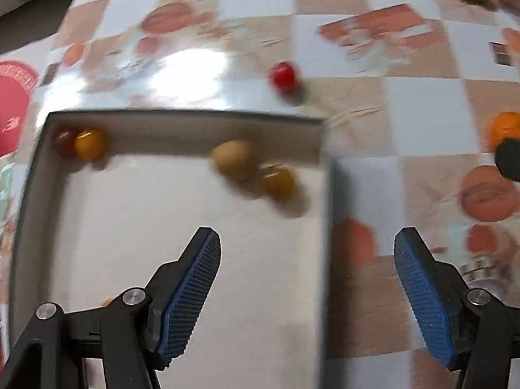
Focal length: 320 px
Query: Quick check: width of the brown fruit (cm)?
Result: In reality, the brown fruit is 2.4 centimeters wide.
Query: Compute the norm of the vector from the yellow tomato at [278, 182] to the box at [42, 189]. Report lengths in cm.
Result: Going straight from the yellow tomato to the box covers 17.9 centimeters.
